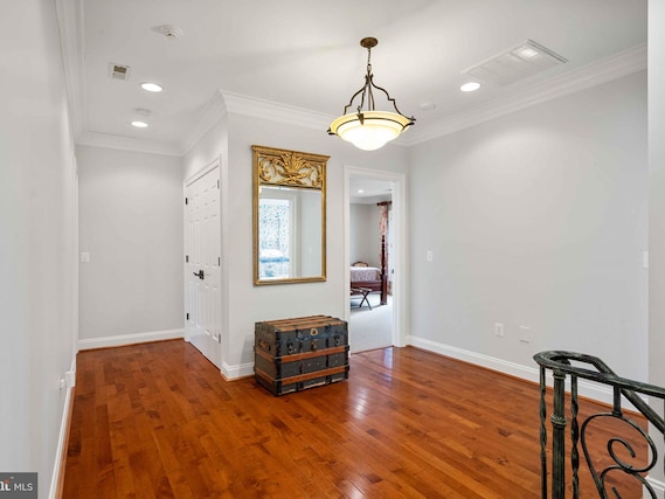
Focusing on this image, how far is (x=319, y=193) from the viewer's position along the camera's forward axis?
4242mm

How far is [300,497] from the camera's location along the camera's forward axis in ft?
6.44

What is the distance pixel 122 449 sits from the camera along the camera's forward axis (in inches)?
95.8

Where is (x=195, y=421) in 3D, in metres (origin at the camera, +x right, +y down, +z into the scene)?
(-1.02, 1.28, 2.82)

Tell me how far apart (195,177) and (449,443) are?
4.01 metres

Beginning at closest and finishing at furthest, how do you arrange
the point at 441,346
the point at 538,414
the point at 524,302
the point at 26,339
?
the point at 26,339 < the point at 538,414 < the point at 524,302 < the point at 441,346

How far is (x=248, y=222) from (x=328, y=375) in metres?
1.69

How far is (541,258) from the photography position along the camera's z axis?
3.56 metres

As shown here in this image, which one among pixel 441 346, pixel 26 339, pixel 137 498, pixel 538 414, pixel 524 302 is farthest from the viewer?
pixel 441 346

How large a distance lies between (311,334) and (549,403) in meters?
2.08

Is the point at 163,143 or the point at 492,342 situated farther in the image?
the point at 163,143

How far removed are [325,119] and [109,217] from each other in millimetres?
3084

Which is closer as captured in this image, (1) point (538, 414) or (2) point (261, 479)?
(2) point (261, 479)

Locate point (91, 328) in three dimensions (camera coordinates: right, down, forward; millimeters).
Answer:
(-3052, 1007, 4782)

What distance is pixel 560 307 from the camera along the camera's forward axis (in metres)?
3.42

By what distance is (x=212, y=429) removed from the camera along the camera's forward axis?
2687mm

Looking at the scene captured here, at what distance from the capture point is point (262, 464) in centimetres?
226

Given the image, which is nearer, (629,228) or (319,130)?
(629,228)

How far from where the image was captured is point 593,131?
10.5 ft

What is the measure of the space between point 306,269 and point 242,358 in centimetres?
114

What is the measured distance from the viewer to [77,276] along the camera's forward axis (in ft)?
15.0

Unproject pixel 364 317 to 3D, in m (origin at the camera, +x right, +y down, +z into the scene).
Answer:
(0.58, 1.25, 6.97)

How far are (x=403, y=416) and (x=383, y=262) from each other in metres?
6.12
